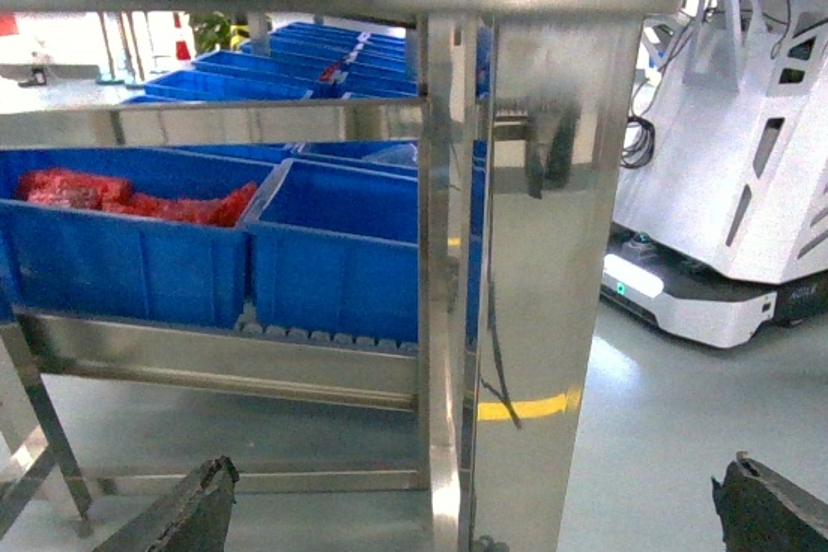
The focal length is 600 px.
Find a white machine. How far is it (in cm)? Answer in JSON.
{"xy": [735, 212], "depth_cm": 129.6}
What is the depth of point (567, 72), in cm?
15.0
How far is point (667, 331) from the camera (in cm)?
139.3
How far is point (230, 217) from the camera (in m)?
1.058
